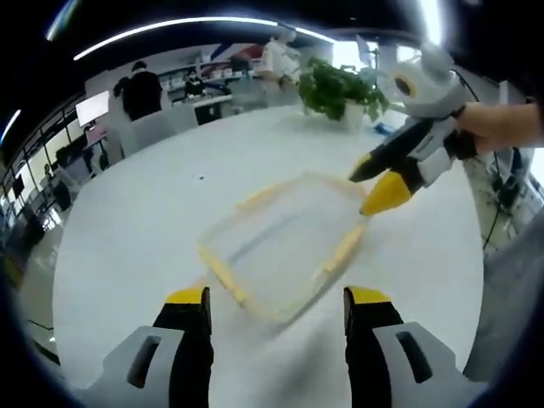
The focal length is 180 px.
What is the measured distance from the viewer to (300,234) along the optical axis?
0.25 m

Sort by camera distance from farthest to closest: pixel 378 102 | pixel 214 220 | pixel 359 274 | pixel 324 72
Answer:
pixel 378 102 > pixel 324 72 > pixel 214 220 > pixel 359 274

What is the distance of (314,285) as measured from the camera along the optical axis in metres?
0.19

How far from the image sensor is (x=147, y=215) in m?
0.30

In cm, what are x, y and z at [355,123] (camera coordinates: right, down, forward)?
(29.2, -30.1, 57.8)

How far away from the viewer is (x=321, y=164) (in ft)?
1.34

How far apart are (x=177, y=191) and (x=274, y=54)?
1.46 m

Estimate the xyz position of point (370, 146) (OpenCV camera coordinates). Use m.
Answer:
(0.297, -0.185, 0.500)

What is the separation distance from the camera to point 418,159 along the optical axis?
0.381 feet

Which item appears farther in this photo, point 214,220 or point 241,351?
point 214,220

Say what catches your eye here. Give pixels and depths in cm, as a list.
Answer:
- white counter [137, 246]: 23.5 cm
- potted plant [338, 88]: 50.0 cm

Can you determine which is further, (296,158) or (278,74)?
(278,74)

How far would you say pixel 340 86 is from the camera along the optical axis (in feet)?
1.61

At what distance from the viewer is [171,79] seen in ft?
9.41

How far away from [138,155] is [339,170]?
826 mm

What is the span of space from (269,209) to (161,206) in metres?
0.23

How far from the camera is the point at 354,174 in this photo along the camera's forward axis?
0.22 meters

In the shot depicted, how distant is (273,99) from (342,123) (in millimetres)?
998
